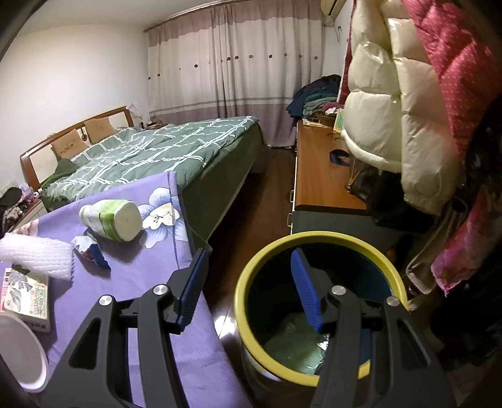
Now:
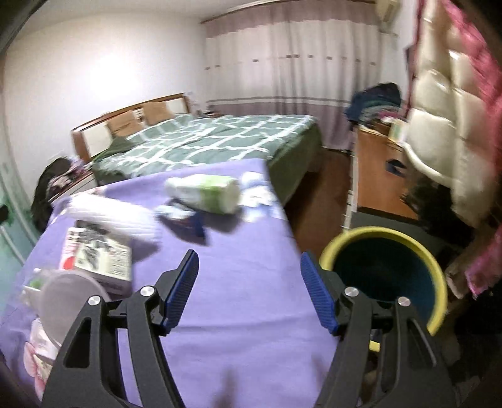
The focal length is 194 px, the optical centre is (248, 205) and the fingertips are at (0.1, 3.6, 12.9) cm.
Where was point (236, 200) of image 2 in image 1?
[139, 223]
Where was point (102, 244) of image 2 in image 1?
[24, 284]
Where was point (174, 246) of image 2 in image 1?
[83, 281]
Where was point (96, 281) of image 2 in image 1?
[23, 321]
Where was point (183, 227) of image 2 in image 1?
[88, 260]
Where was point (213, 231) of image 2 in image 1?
[116, 262]
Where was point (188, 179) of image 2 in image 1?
[94, 206]
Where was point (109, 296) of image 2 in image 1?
[35, 334]
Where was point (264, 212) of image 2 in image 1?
[165, 234]
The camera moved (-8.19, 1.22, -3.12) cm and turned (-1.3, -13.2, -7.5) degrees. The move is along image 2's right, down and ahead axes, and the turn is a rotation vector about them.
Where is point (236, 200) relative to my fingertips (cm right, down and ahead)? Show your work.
Same point in image 1: (139, 223)
Lens distortion: too large to triangulate
Depth by eye ≈ 29.5 cm
Right of the camera = (x - centre x) × depth / focal length = (236 - 248) × 29.5 / 194 = -1.8 cm
Down from the camera = (y - centre y) × depth / focal length = (200 - 205) × 29.5 / 194 = -0.8 cm
Offset = (right, down, depth) - fingertips = (-1.8, -0.8, 29.5) - (0.1, 3.6, 12.9) = (-1.9, -4.4, 16.6) cm
Between the fingers? no
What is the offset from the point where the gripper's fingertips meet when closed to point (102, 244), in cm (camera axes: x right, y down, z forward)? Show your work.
Same point in image 1: (24, 284)
Lens distortion: too large to triangulate
Depth by eye ≈ 18.8 cm
Right of the camera ≈ -18.3 cm
Down from the camera ≈ 4.9 cm
Offset = (right, down, depth) - fingertips = (-18.3, 4.9, 18.8) - (0.1, 3.6, 12.9) = (-18.4, 1.3, 5.9) cm
Between the fingers? no
